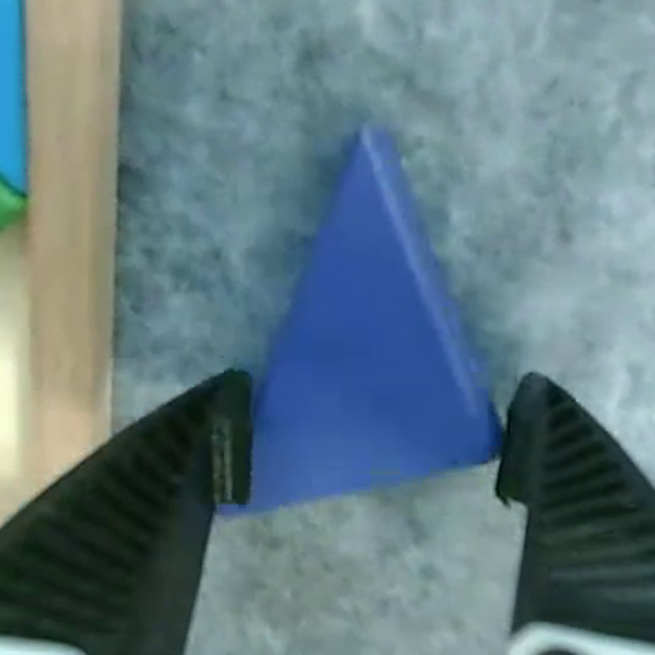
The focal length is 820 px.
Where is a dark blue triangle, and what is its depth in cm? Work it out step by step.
Pixel: (375, 397)
Edges: (288, 315), (487, 381)
Size in pixels = sqrt((487 - 288)**2 + (381 - 315)**2) = 210 px
Physical size ~ 2.9 cm
Distance = focal length * physical size / size in pixels = 820 * 2.9 / 210 = 11.3 cm
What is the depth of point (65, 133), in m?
0.106
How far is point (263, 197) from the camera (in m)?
0.116
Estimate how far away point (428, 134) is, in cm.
11.2
